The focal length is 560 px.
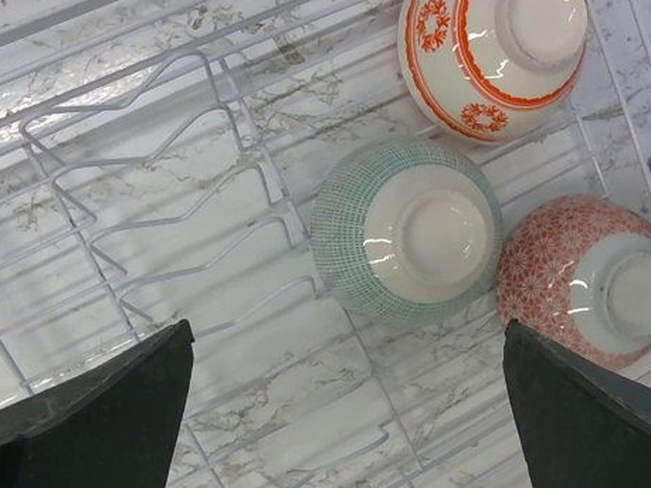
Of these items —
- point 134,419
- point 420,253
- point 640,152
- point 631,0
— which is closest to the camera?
point 134,419

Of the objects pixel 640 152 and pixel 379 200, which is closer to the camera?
pixel 379 200

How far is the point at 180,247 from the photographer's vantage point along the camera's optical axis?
327mm

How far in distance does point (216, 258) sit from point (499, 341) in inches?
7.68

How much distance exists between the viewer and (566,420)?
105mm

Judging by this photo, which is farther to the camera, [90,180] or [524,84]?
[90,180]

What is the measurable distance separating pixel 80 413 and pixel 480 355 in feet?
1.033

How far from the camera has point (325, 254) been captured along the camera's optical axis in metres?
0.298

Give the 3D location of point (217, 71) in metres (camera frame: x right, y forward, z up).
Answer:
(-0.061, 0.323, 0.098)

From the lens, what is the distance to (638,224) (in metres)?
0.313

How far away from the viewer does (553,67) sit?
11.10 inches

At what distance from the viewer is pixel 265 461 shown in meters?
0.347

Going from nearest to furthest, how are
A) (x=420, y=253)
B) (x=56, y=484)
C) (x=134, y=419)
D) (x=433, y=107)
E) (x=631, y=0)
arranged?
(x=56, y=484)
(x=134, y=419)
(x=420, y=253)
(x=433, y=107)
(x=631, y=0)

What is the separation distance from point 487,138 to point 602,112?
0.111m

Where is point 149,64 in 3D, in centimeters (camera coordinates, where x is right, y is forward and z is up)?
(-9.8, 31.7, 10.0)

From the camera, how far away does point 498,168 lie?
0.359m

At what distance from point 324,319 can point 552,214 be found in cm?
15.2

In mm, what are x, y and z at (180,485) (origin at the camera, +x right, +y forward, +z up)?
(-89, 338, -148)

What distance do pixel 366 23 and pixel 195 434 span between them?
0.270 m

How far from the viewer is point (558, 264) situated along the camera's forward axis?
0.305 m

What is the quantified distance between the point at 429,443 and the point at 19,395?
0.829 feet

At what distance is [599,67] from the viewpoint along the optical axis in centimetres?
36.7

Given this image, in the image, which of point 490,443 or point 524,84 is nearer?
point 524,84
